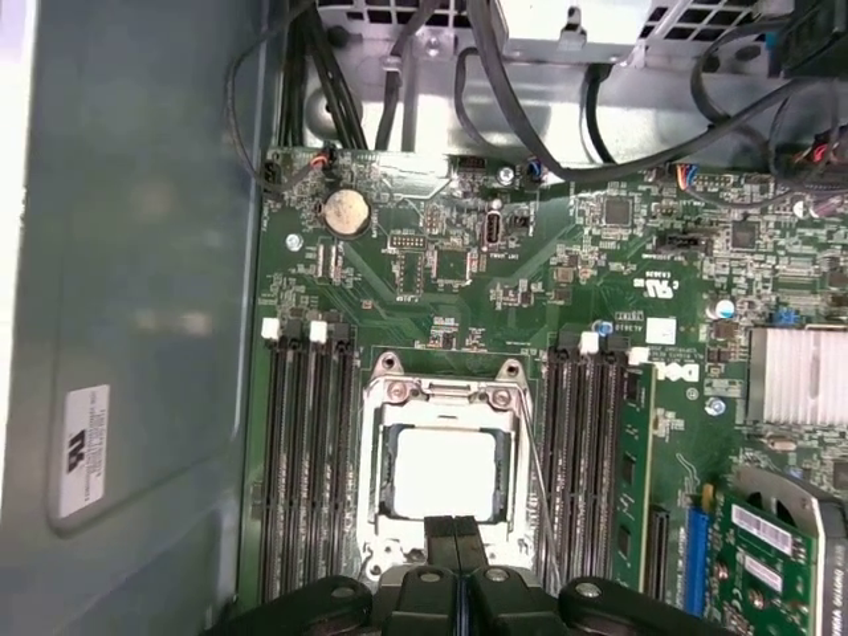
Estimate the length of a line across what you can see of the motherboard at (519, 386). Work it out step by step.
Physical size: about 25.9 cm
Edge pixels: (250, 378), (837, 397)
Apparent size = sqrt((837 - 250)^2 + (397 - 378)^2) = 587 px
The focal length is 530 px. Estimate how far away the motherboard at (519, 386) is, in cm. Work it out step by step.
Depth = focal length * physical size / apparent size = 530 * 25.9 / 587 = 23.4 cm
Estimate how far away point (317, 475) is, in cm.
23.6
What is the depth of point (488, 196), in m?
0.24
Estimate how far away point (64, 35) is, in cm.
10.6
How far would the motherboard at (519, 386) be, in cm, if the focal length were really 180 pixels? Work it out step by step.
Depth = focal length * physical size / apparent size = 180 * 25.9 / 587 = 7.9 cm
